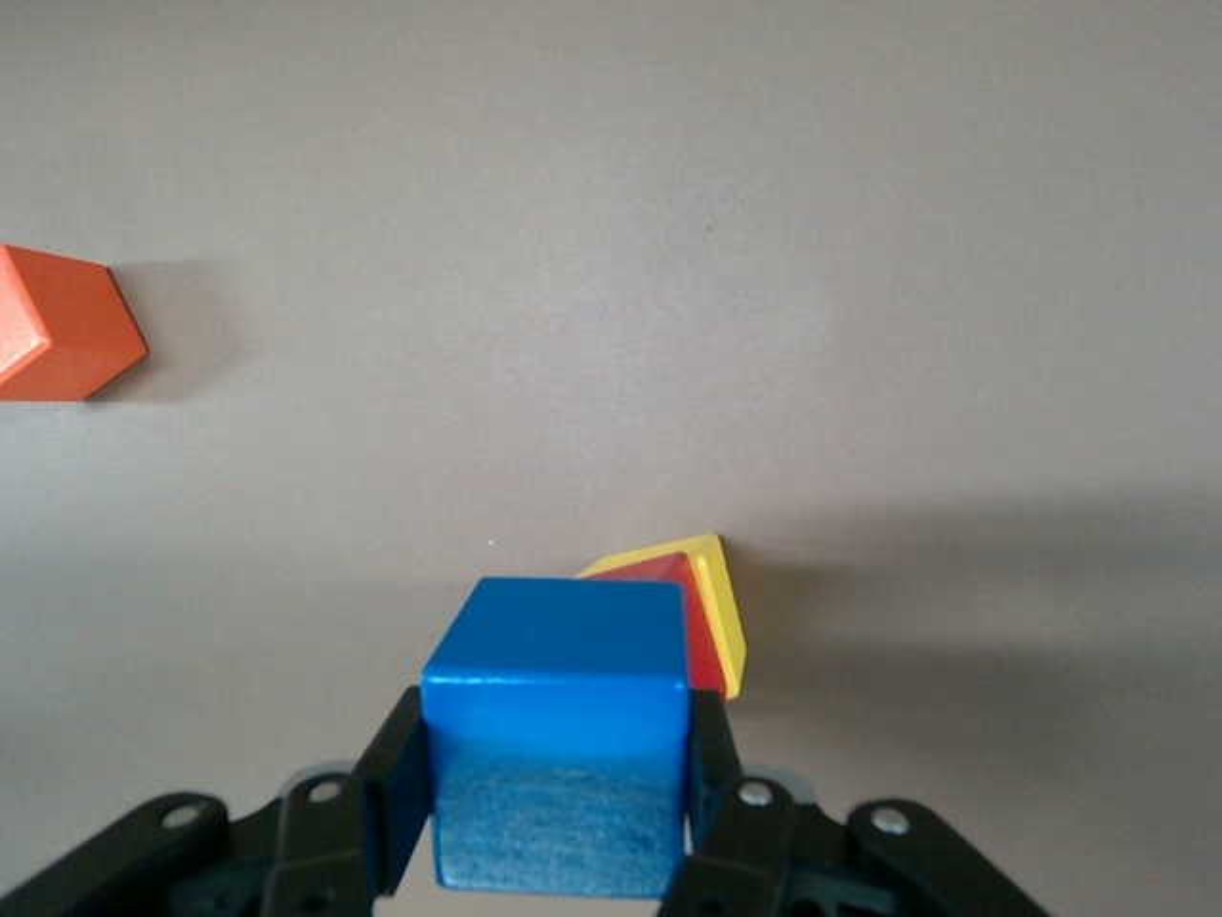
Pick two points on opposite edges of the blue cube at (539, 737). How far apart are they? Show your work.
Real span ≈ 4.8 cm
Endpoints: (429, 735), (688, 741)
Apparent span = √((688 − 429)² + (741 − 735)²) = 259 px
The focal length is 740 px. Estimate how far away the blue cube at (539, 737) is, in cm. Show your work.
Depth = focal length × real span / apparent span = 740 × 4.8 / 259 = 13.7 cm
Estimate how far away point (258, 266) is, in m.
0.331
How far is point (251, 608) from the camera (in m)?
0.344
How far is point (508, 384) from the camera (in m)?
0.306
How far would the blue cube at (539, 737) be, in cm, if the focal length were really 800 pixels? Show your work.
Depth = focal length × real span / apparent span = 800 × 4.8 / 259 = 14.8 cm
